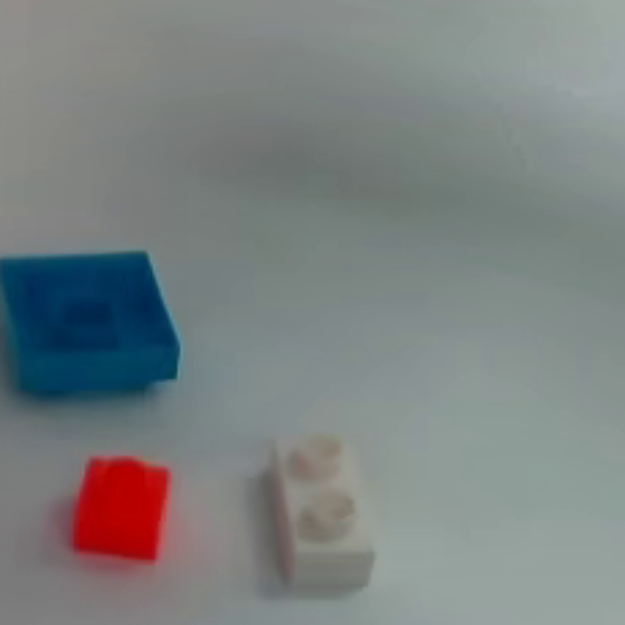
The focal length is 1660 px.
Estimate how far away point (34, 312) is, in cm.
33.5
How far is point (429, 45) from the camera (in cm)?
46.2
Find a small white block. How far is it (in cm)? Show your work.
Pixel: (315, 476)
Endpoints: (275, 518), (370, 508)
Span in pixels = √((370 - 275)² + (518 - 508)²) = 96 px
True span ≈ 1.8 cm
Depth = focal length · true span / span in pixels = 1660 · 1.8 / 96 = 31.1 cm
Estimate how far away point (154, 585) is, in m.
0.30
